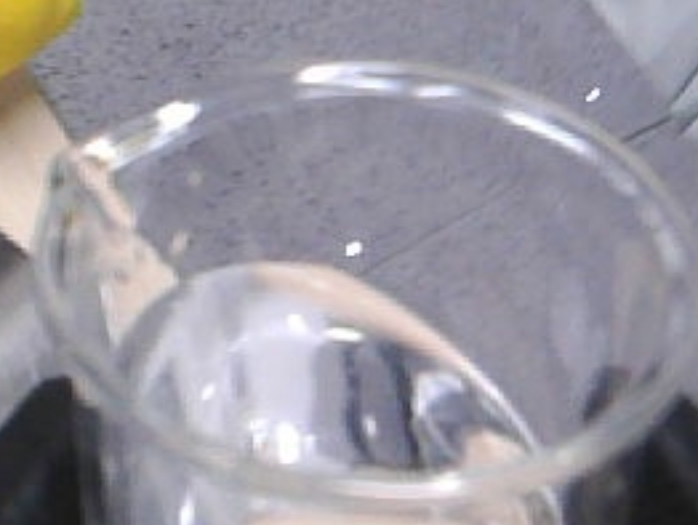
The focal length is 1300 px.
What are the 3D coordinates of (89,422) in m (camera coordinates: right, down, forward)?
(-0.020, 0.012, 0.104)

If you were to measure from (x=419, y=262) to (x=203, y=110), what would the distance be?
0.024 m

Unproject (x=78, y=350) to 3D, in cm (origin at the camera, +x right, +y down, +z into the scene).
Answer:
(-1.9, 0.6, 9.6)

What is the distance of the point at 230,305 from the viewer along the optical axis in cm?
11.7

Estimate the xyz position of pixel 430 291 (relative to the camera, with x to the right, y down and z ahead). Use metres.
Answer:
(0.007, 0.003, 0.118)

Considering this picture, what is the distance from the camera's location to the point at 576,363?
110 mm

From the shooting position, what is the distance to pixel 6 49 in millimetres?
326

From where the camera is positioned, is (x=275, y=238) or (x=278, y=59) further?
(x=278, y=59)

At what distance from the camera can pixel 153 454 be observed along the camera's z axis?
0.091 metres

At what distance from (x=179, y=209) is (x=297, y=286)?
14 mm

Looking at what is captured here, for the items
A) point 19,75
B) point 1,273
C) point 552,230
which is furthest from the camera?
point 19,75

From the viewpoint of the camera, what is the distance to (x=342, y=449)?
0.125 m

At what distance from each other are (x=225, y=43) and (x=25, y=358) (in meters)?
0.315

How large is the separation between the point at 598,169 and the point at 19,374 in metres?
0.083

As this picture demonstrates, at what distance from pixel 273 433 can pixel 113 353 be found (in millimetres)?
24

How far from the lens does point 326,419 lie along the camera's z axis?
0.405 ft

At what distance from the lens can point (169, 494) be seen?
94 millimetres

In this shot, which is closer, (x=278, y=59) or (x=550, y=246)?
(x=550, y=246)

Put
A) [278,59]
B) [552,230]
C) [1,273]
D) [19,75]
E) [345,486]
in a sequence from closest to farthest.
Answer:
[345,486] < [552,230] < [1,273] < [19,75] < [278,59]

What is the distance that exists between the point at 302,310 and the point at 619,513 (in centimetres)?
3.3

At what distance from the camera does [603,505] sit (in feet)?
0.336

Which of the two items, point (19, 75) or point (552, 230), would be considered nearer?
point (552, 230)

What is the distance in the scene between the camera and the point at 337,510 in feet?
0.297
